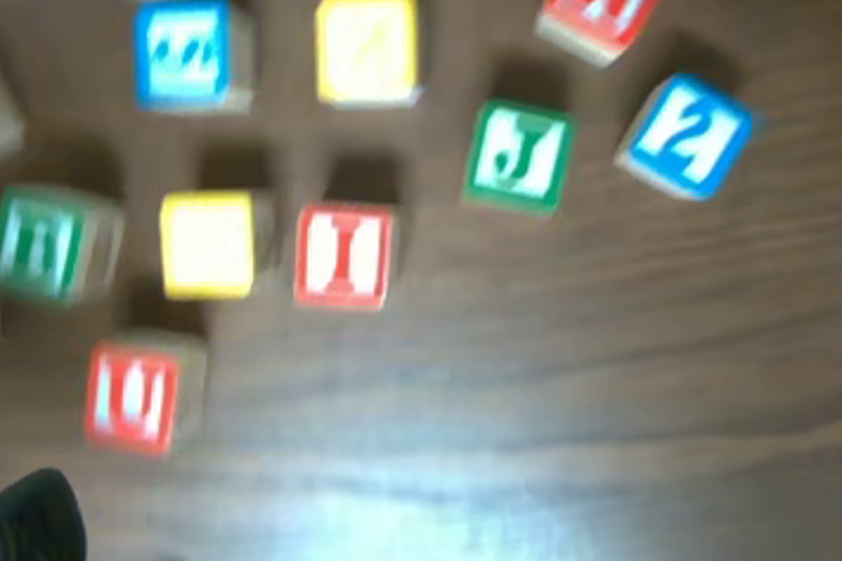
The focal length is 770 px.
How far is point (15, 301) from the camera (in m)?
0.290
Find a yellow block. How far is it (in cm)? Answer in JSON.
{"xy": [367, 20], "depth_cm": 24.4}
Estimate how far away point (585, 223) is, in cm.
27.4
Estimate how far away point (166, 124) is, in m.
0.282
